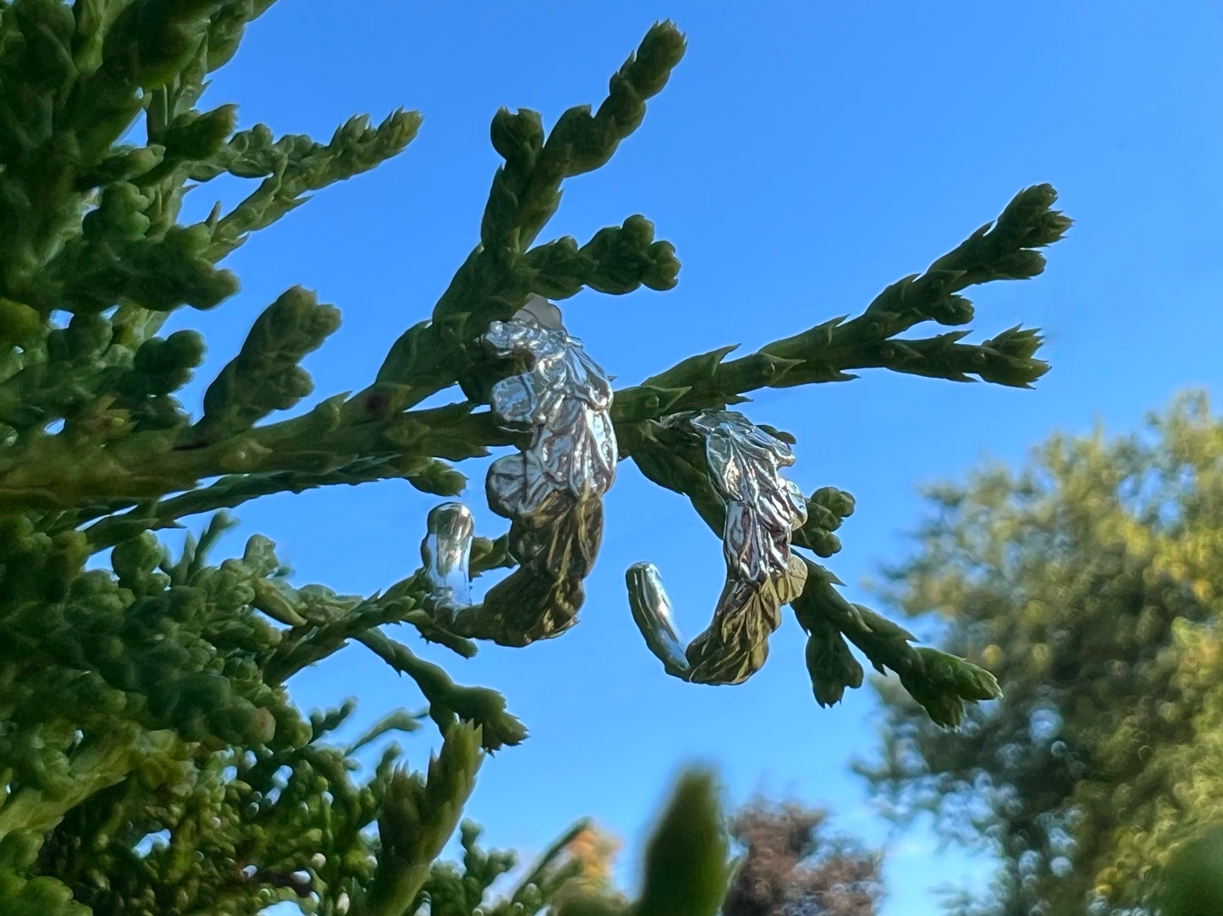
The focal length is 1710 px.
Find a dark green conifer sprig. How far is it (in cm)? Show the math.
Location: (885, 324)
Edges: (618, 431), (1069, 225)
Apparent size = √((1069 − 618)² + (431 − 225)²) = 496 px
True size ≈ 2.2 cm
Depth = focal length × true size / apparent size = 1710 × 2.2 / 496 = 7.6 cm
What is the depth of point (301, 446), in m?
0.069
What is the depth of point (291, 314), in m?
0.066
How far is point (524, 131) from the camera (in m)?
0.073
